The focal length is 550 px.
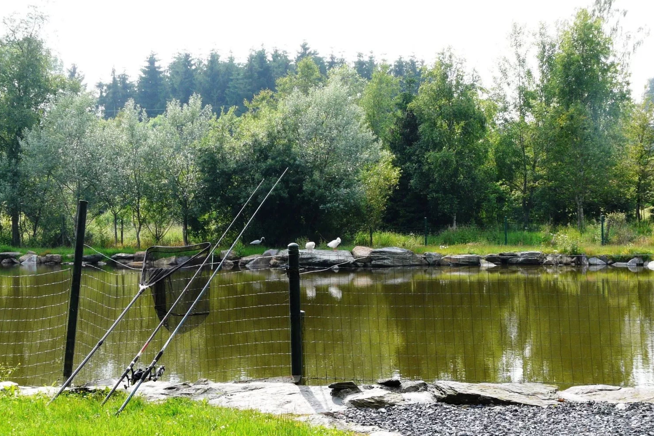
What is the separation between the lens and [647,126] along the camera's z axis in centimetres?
2419

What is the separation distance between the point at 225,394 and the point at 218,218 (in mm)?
22448

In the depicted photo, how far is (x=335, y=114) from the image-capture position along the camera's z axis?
26580 millimetres

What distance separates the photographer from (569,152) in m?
25.6

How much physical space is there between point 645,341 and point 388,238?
669 inches

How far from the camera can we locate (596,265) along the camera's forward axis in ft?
65.9

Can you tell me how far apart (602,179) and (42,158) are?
26.8 meters

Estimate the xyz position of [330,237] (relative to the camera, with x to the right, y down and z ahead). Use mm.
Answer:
(162, 912, 25789)

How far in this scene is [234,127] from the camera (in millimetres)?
27839

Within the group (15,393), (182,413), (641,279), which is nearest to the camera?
(182,413)

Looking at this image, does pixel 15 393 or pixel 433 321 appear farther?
pixel 433 321

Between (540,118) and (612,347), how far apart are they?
2081cm

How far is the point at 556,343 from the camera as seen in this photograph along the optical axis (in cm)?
839

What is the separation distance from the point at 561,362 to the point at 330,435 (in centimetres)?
489

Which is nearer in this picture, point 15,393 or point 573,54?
point 15,393

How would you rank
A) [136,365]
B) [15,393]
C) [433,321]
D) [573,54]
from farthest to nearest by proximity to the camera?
[573,54] > [433,321] > [136,365] > [15,393]

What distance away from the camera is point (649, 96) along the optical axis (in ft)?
84.2

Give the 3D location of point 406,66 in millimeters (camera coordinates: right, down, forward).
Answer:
(10216, -19339, 70943)

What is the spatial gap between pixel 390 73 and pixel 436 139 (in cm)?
4328

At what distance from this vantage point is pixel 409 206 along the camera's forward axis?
28415mm

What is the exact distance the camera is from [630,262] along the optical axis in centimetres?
1980

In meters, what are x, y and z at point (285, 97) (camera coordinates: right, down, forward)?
(-2.80, -8.05, 37.17)

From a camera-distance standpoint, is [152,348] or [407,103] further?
[407,103]
